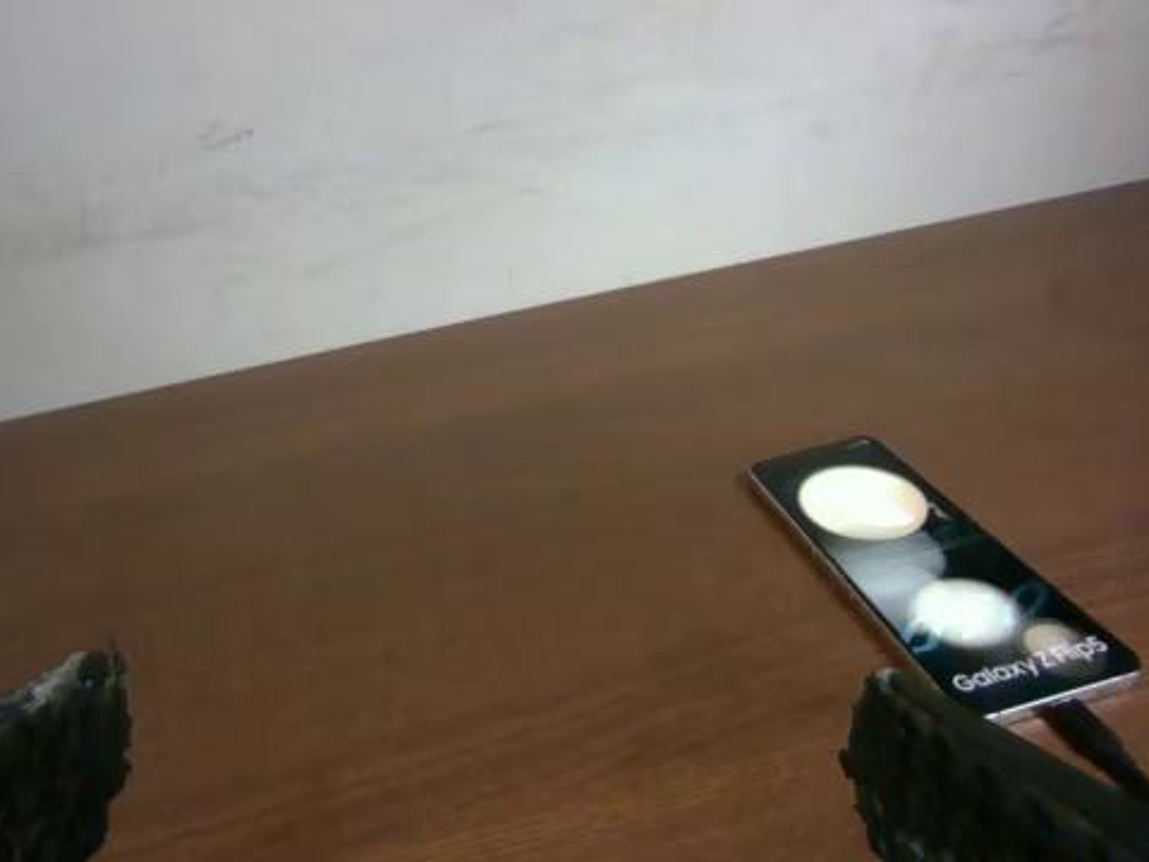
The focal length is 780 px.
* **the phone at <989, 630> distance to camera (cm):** 29.4
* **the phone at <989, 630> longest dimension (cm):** 16.6
